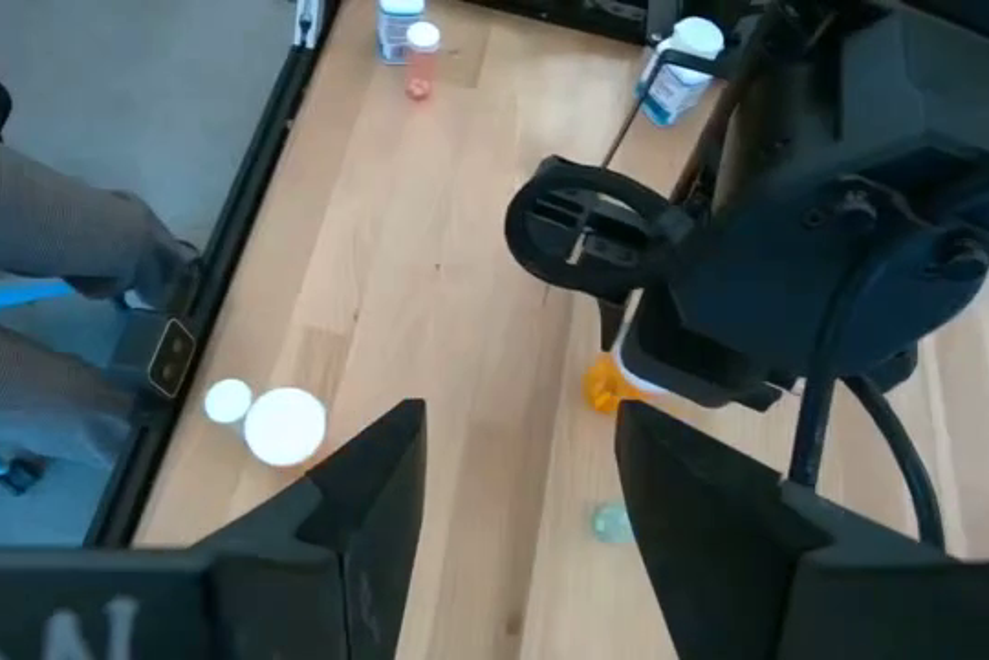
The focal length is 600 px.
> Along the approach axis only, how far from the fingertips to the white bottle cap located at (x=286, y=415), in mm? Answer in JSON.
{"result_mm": 208}
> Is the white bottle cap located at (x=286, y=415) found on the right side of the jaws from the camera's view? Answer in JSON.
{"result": false}
